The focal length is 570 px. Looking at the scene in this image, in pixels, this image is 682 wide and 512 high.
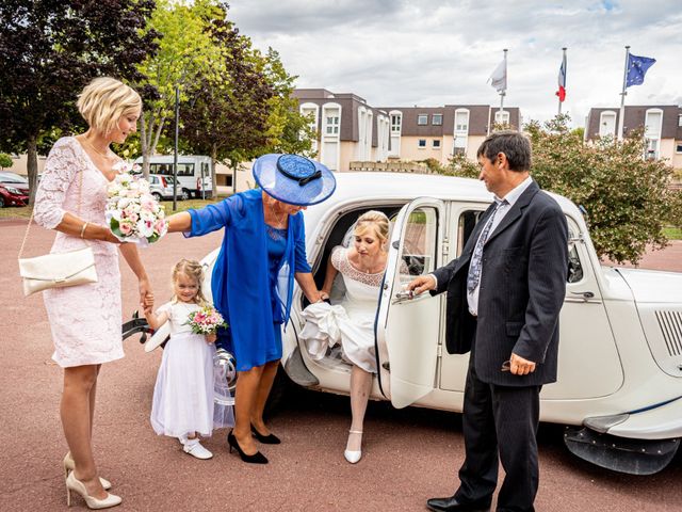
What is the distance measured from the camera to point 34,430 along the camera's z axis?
403 centimetres

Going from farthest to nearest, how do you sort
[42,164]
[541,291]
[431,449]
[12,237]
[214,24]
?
[42,164] → [214,24] → [12,237] → [431,449] → [541,291]

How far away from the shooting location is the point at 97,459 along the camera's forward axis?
145 inches

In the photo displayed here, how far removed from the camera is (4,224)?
1722cm

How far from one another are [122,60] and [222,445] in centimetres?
1991

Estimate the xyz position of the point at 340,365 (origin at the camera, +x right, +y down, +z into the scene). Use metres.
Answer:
(0.00, 0.79, 4.16)

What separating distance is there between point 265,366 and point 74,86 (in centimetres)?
1892

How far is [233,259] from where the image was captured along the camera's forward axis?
3.58m

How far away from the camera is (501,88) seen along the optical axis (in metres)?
25.1

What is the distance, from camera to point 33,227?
17.1 meters

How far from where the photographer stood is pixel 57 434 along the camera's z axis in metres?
3.99

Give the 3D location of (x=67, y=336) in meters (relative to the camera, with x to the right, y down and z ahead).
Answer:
(-1.36, 0.40, 2.86)

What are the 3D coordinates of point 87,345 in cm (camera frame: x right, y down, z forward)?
(-127, 45, 289)

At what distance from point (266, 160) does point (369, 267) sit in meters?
1.14

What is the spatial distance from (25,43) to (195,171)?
17950 mm

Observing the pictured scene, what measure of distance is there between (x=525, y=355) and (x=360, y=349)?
1484 millimetres

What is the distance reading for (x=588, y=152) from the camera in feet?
33.8

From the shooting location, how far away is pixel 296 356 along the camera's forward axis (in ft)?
13.9

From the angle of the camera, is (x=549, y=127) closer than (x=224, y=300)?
No

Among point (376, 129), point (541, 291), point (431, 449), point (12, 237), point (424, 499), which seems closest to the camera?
point (541, 291)

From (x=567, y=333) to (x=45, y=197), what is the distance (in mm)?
3149

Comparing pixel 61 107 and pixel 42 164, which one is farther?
pixel 42 164

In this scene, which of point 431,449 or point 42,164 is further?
point 42,164
